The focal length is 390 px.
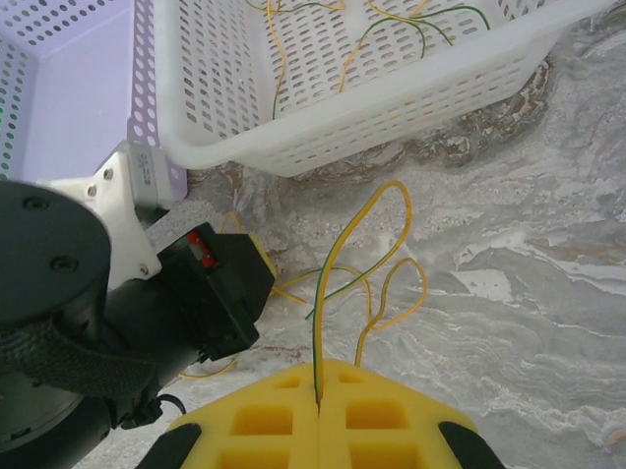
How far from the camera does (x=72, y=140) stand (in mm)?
445

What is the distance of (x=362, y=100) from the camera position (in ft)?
0.617

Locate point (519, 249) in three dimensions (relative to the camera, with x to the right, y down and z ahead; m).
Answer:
(0.130, 0.009, 0.240)

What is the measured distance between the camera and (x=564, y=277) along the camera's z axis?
0.226 metres

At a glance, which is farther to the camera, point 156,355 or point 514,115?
point 514,115

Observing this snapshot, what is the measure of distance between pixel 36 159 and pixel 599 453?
58.3 cm

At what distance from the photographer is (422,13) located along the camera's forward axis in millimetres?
315

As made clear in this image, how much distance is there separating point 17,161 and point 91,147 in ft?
0.365

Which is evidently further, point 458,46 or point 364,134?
point 364,134

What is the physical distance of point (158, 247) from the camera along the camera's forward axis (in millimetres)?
348

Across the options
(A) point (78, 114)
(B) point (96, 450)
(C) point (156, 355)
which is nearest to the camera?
(C) point (156, 355)

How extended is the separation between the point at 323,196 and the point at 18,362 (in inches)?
9.26

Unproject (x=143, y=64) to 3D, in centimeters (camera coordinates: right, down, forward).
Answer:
(-14.6, -14.6, 32.9)

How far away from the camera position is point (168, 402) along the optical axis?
0.295m

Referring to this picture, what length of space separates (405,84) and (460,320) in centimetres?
14.6

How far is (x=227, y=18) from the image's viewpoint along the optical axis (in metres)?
0.343

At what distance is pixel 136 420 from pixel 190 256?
0.254 feet

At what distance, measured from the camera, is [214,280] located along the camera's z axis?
0.185m

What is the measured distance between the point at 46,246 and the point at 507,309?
0.233m

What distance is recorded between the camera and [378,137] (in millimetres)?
272

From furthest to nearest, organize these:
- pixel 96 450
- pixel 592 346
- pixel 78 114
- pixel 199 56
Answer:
pixel 78 114 > pixel 96 450 > pixel 199 56 > pixel 592 346

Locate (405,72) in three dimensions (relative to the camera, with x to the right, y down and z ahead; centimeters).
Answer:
(4.4, -7.8, 18.4)

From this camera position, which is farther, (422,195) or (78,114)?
(78,114)
